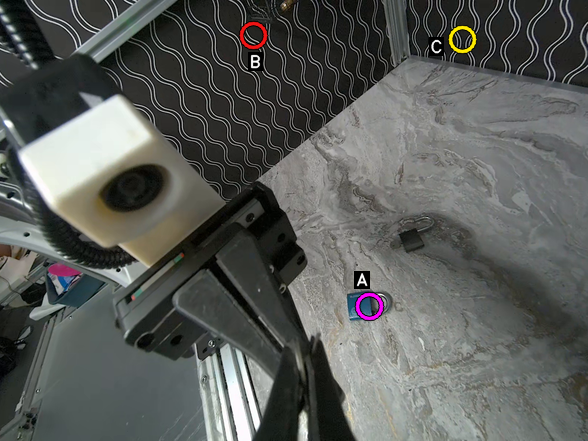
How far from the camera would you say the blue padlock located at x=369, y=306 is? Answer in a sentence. Relative to the camera, the blue padlock located at x=369, y=306 sits at a depth of 14.2 inches.
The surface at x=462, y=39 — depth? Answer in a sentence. Measured from the camera, the surface at x=462, y=39 is 21.9 inches away.
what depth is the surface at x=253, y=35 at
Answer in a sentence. Relative to the camera, the surface at x=253, y=35 sits at a depth of 21.7 inches.
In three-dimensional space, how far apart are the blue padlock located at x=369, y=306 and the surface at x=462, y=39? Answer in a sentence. distance from the blue padlock located at x=369, y=306 to the surface at x=462, y=39 is roughly 24.5 inches
